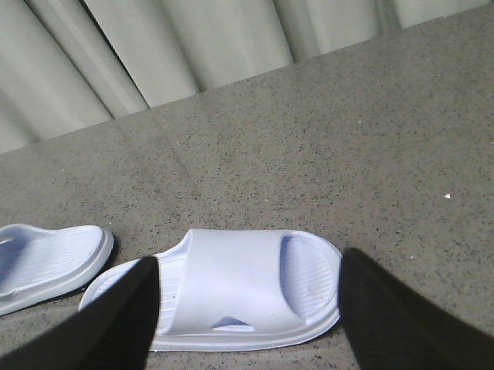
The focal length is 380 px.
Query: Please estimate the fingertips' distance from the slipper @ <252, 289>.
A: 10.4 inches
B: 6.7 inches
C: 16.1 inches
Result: B
